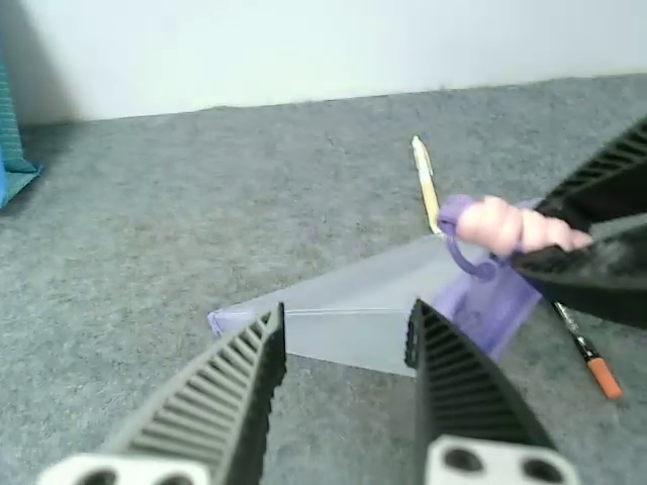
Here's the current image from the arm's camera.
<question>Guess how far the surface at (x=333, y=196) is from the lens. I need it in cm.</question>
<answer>44.5 cm</answer>
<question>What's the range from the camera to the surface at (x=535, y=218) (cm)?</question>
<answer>13.5 cm</answer>
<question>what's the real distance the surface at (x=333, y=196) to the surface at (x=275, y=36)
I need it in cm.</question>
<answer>19.8 cm</answer>
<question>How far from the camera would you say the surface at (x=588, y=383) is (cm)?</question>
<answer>31.0 cm</answer>
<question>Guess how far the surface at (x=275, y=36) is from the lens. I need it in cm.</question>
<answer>50.1 cm</answer>
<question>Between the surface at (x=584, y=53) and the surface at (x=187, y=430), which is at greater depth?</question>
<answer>the surface at (x=584, y=53)</answer>
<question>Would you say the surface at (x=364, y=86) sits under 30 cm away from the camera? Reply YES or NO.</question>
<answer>NO</answer>
